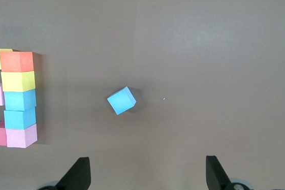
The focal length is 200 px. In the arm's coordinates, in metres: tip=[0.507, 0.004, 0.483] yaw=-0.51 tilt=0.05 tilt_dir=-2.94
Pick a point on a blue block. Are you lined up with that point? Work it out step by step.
Blue block: at (122, 101)
Where the gripper would land: (162, 84)
Gap right in the picture ≈ -0.120 m
Gap up in the picture ≈ -0.043 m
Picture right, in the arm's axes = (cos(yaw), sin(yaw)) = (cos(-0.51), sin(-0.51)) = (0.873, -0.488)
Picture up, in the arm's axes = (-sin(yaw), cos(yaw)) = (0.488, 0.873)
Move = gap right · picture right + gap up · picture up = -0.120 · (0.873, -0.488) + (-0.043) · (0.488, 0.873) = (-0.126, 0.021) m
Target = tip + move = (0.507, 0.004) + (-0.126, 0.021) = (0.381, 0.025) m
Distance to move = √((-0.126)² + 0.021²) = 0.128 m
Lined up (within 0.02 m)? 0.128 ≥ 0.02, so no
